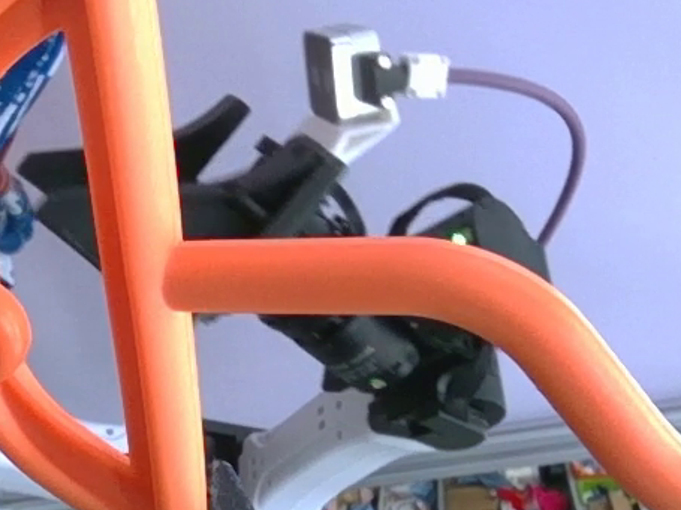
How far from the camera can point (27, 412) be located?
3.93 inches

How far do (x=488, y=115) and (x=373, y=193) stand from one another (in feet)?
0.34

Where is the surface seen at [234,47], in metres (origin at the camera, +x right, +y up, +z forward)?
(-0.086, 0.161, 0.771)

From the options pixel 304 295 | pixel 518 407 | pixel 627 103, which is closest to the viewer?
pixel 304 295

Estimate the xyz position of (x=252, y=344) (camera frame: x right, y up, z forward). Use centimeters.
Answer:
(-8.0, -7.9, 85.3)

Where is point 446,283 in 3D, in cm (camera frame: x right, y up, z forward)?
(1.0, -0.3, 9.7)

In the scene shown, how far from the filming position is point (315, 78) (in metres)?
0.47

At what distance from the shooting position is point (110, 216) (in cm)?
9.2

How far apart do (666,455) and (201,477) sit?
48 millimetres

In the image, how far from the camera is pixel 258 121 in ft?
2.58

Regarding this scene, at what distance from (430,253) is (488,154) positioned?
27.68 inches

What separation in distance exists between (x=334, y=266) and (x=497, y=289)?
1.6 centimetres

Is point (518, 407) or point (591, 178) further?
point (518, 407)

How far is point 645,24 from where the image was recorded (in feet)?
2.48

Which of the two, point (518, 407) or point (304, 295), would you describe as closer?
point (304, 295)

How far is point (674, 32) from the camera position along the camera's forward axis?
0.76 m

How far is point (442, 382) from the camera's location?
51.5 centimetres

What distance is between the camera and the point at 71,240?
0.46 metres

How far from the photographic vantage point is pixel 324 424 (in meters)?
0.62

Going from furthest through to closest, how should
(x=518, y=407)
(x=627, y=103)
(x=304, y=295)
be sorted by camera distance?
(x=518, y=407)
(x=627, y=103)
(x=304, y=295)

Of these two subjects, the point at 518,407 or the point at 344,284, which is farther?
the point at 518,407

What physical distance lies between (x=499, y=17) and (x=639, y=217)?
0.623 feet

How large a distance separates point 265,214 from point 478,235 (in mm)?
95
